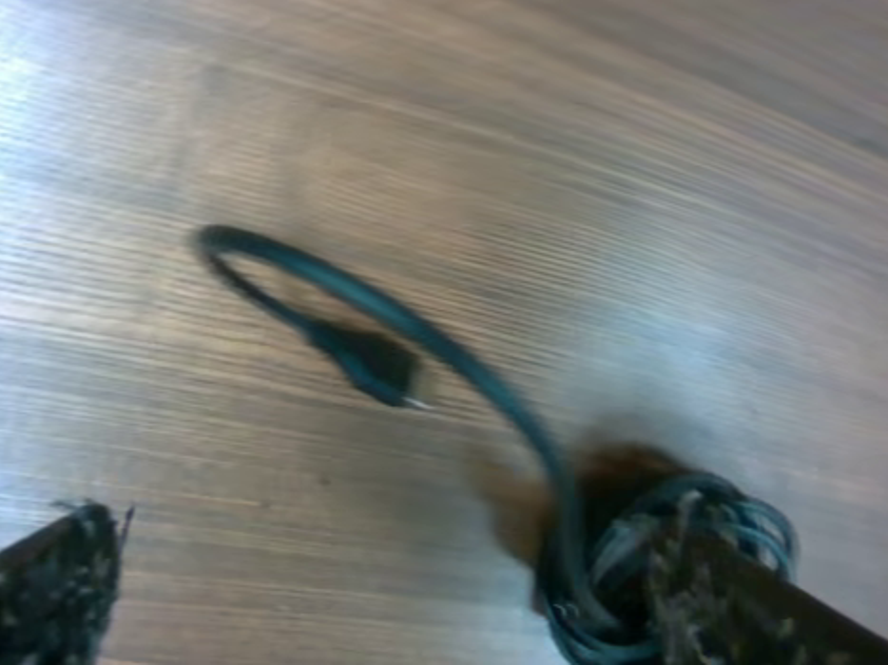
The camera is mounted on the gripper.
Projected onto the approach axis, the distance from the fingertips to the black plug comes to 13.0 centimetres.
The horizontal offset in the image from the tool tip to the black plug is 0.4 centimetres to the left.
